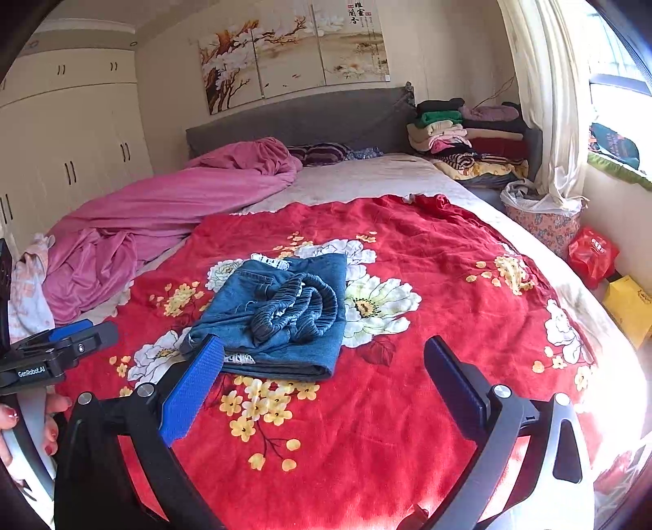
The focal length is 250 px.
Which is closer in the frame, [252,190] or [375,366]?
[375,366]

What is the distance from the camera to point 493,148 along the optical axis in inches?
51.10

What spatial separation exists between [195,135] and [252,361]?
2553mm

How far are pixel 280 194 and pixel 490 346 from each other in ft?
3.25

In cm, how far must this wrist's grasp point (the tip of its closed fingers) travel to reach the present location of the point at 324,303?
19.3

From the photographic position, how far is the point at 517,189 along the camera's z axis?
3.794 ft

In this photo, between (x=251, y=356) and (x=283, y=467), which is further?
(x=251, y=356)

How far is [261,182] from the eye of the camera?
1.02m

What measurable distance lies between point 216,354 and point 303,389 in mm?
150

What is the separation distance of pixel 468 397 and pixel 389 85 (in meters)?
2.47

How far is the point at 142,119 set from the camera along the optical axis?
2.00 metres

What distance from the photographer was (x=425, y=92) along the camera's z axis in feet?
5.74

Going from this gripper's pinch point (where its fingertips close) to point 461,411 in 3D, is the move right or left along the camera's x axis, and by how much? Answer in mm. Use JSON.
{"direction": "right", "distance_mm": 48}

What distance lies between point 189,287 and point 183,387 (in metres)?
0.42

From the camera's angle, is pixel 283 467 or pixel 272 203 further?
pixel 272 203

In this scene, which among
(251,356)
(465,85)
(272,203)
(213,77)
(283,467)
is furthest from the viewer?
(213,77)

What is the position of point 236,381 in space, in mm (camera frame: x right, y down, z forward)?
(-95, 125, 243)

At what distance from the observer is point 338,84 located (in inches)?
71.64

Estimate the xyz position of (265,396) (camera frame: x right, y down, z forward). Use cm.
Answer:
(-5.9, 13.1, 22.7)

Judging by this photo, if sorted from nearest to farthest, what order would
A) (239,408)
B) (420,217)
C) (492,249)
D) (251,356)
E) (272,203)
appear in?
(239,408), (251,356), (492,249), (420,217), (272,203)

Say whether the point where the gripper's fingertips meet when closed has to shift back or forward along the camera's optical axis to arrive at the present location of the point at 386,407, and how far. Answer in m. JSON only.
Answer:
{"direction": "forward", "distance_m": 0.071}

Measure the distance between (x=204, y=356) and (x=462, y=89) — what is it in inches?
106.68

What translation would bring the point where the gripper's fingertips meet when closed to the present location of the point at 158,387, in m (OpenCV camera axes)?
(-0.060, 0.006, -0.062)

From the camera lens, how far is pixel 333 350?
0.810ft

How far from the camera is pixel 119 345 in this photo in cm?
30.4

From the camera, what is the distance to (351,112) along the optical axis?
179.6 cm

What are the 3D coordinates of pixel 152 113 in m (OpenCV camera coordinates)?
(-2.004, -1.810, 1.978)
